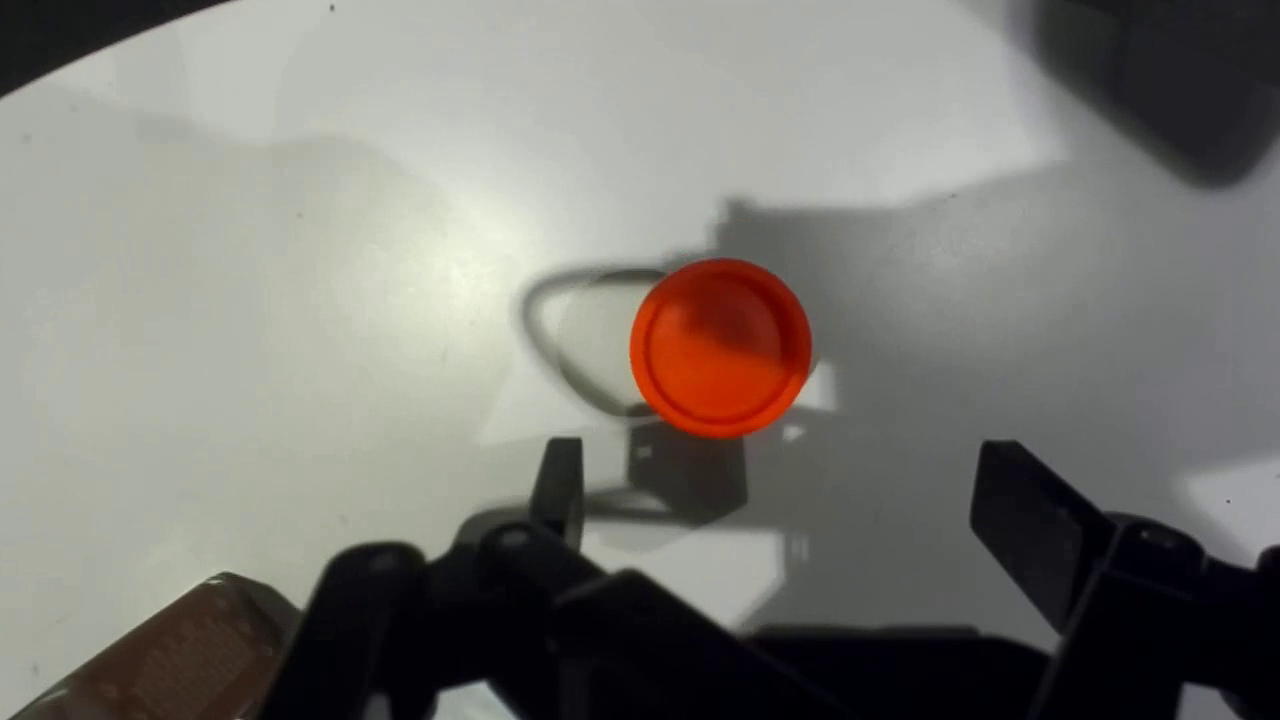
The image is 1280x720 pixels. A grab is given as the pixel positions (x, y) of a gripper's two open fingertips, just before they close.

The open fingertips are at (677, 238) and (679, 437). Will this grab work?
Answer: Yes

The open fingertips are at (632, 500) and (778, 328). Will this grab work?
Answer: No

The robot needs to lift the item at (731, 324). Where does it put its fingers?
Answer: [[635, 424], [790, 254]]

